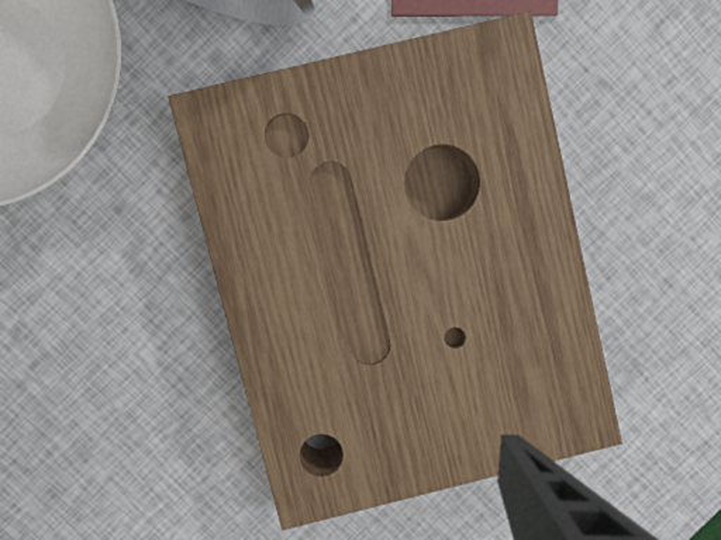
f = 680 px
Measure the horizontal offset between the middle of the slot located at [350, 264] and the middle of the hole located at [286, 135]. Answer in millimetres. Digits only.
65
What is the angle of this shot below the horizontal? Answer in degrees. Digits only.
85
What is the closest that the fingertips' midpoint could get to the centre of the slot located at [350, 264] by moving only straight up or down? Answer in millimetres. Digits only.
32
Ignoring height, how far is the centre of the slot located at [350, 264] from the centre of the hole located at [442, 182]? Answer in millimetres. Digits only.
56
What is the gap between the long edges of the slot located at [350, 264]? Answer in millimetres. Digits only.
19
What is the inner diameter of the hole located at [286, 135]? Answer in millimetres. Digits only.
20
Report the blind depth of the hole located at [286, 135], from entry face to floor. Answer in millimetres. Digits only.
5
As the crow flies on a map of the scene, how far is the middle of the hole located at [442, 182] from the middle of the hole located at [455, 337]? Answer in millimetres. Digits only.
72
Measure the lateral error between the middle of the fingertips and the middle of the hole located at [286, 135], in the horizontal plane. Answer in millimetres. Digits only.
77
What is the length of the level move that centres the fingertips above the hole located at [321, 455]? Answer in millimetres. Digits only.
71
